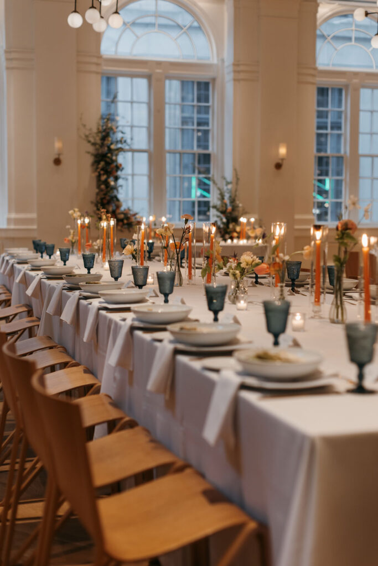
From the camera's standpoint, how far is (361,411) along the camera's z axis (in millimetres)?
1607

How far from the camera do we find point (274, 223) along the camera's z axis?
341 centimetres

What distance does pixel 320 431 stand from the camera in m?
1.47

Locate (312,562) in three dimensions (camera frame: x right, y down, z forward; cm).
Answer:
(26, 60, 146)

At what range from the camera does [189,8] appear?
1104cm

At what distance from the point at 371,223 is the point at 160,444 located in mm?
10567

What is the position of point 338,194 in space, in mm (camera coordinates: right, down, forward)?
(2650, -1575, 12133)

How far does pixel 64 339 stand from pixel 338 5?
944cm

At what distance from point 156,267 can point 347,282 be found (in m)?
2.16

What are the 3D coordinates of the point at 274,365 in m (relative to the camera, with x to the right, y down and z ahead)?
(0.23, 0.22, 1.80)

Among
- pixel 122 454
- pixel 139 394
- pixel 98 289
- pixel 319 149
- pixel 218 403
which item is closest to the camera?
pixel 218 403

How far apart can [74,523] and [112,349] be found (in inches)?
33.2

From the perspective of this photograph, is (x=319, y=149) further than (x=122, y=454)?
Yes

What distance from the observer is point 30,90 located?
10.0 m

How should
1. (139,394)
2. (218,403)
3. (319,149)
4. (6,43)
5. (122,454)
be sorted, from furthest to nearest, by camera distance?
(319,149) → (6,43) → (139,394) → (122,454) → (218,403)

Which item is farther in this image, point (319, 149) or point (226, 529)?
point (319, 149)

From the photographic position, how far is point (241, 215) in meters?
10.8

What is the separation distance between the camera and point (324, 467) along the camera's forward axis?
1462 mm

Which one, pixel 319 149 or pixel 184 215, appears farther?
pixel 319 149

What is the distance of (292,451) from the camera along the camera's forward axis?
1518 millimetres

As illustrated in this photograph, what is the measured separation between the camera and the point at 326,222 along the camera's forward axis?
1197cm

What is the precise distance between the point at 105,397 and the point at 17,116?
7.87m

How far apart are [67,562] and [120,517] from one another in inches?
41.2
